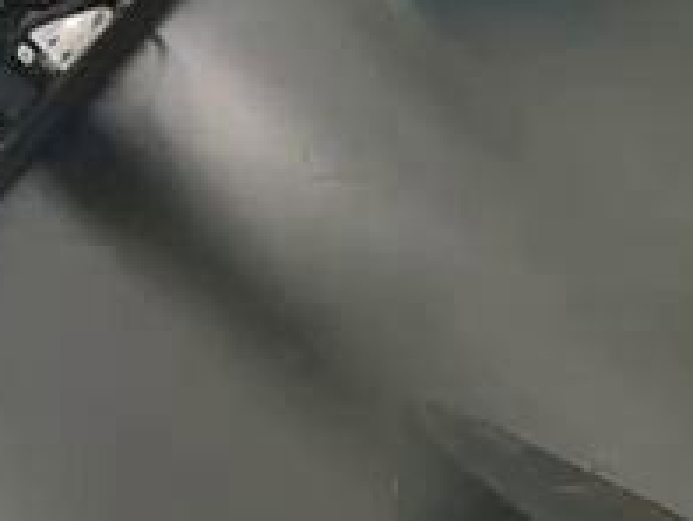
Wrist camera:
Operator: What depth would a depth sensor at the camera report for the spot at pixel (1,396)? Answer in a sentence.
Robot: The camera is 52.2 centimetres from the spot at pixel (1,396).
Operator: Could you estimate how far the spot at pixel (638,357) is from the camera? Tell me briefly.
Robot: Roughly 29.5 centimetres.
Operator: Please compare the spot at pixel (624,519) and the spot at pixel (350,445) and say which is nearer to the camera. Answer in a sentence.
Robot: The spot at pixel (624,519) is nearer the lens.
Operator: between the spot at pixel (153,167) and the spot at pixel (75,378) which is further from camera
Answer in a sentence.
Robot: The spot at pixel (153,167) is the farther one.
Operator: How far does the camera sit from the spot at pixel (156,100)? Tell me briefly.
Robot: Maybe 63.7 centimetres.
Operator: how far the spot at pixel (156,100) from the spot at pixel (638,357)
Tell me briefly.
Robot: About 40.0 centimetres.
